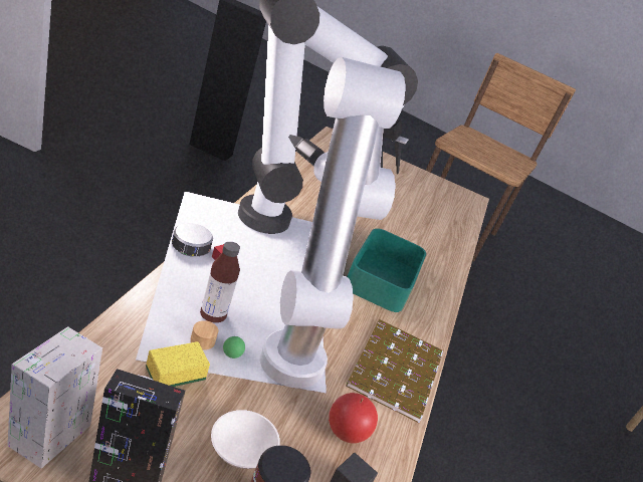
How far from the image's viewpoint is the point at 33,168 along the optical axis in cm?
254.6

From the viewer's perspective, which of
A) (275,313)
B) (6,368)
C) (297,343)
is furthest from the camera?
(6,368)

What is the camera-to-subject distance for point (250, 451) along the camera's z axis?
38.72 inches

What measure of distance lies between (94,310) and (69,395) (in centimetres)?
122.7

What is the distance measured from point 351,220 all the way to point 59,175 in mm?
1907

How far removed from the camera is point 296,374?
110.6cm

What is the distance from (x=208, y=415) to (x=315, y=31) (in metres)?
0.766

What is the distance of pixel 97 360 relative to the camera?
2.836 ft

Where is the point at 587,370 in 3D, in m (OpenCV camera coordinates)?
(1.103, 0.536, 2.537)

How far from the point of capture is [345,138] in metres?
0.981

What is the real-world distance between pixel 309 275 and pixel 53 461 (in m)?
0.462

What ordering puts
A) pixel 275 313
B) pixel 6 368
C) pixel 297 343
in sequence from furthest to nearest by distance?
pixel 6 368
pixel 275 313
pixel 297 343

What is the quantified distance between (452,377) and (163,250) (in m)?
1.171

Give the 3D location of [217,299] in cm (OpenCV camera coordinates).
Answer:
(-19.4, 11.0, 117.1)

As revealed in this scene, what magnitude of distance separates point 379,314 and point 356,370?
212 millimetres

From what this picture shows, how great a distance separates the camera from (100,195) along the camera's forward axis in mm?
2530

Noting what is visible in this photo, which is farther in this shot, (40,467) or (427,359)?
(427,359)

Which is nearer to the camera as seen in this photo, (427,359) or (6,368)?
(427,359)

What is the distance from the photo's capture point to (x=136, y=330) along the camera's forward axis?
1.128 metres

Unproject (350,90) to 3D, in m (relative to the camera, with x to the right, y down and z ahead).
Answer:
(0.044, -0.227, 0.940)

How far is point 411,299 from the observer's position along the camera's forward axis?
1465 millimetres

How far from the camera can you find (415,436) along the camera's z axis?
111.5cm
